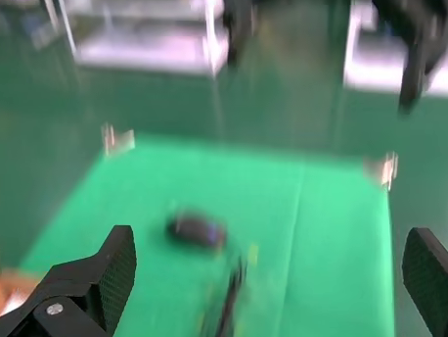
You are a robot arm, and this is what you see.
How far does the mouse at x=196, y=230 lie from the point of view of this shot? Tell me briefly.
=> It's about 60.3cm away.
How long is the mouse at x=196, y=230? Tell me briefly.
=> 9.2cm.
